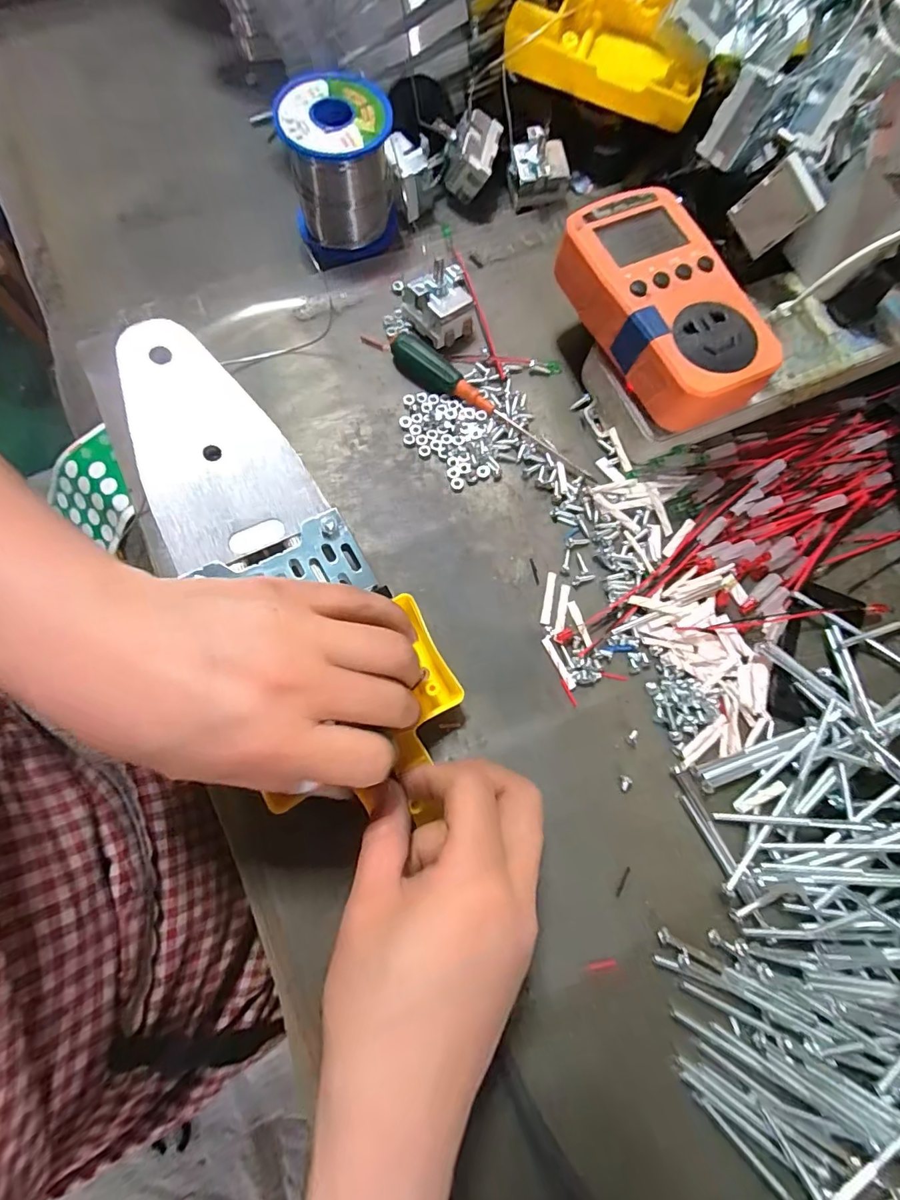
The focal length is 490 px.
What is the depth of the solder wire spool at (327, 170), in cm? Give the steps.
Edge pixels: (319, 72), (368, 256)
Physical size ≈ 11.7 cm
Size in the image = √((368 - 319)² + (256 - 72)²) = 190 px
Depth = focal length × physical size / size in the image = 490 × 11.7 / 190 = 30.2 cm
